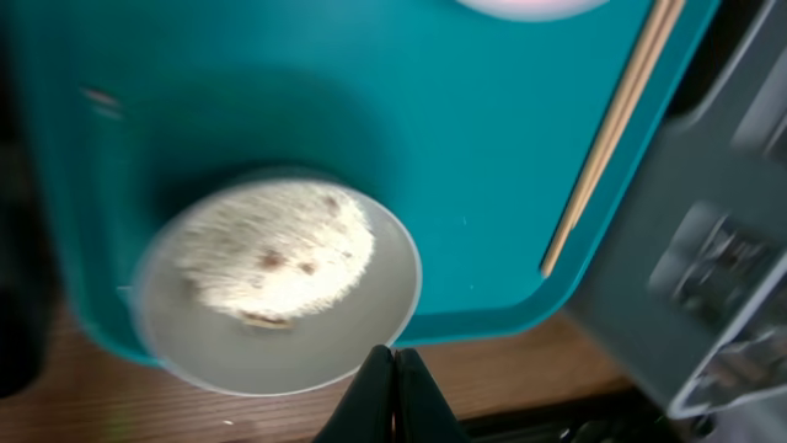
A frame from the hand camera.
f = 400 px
What's the left-right and up-down distance between where the gripper is pointing and the teal tray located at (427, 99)? -> right by 0.017 metres; up by 0.040 metres
How far must you still advance to be level with the bowl located at (239, 358)? -> 0.081 metres
Measure the sideways offset of the bowl located at (239, 358) from the jaws. -> left by 0.079 metres
